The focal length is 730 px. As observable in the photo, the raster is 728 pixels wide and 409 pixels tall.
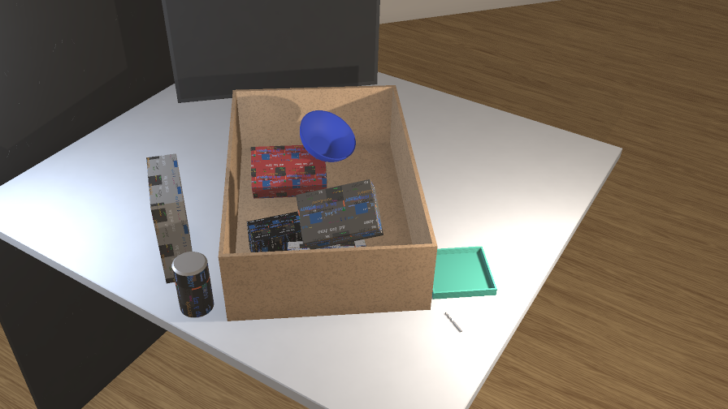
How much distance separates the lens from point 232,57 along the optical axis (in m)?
1.857

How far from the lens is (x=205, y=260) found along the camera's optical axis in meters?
1.376

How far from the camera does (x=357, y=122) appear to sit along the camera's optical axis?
1861 millimetres

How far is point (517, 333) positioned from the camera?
256.5cm

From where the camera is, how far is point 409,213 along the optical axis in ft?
5.305

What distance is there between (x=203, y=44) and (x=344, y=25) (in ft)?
1.181

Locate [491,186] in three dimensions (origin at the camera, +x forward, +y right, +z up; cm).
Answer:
(177.8, 31.2, 4.5)

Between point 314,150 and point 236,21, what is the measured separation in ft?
1.406

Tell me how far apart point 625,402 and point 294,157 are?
1.408m

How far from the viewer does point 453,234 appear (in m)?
1.633

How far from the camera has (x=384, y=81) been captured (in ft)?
7.122

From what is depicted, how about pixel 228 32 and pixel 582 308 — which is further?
pixel 582 308

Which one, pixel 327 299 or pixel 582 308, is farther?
pixel 582 308

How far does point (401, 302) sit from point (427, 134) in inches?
25.63

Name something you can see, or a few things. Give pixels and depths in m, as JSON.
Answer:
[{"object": "monitor", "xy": [270, 45], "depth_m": 1.859}, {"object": "bowl", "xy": [327, 136], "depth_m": 1.723}, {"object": "box", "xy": [339, 214], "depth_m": 1.403}]

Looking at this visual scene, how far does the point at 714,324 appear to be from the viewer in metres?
2.617

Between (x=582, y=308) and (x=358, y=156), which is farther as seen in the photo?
(x=582, y=308)

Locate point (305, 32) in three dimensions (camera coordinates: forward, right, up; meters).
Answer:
(1.859, -0.148, 0.440)
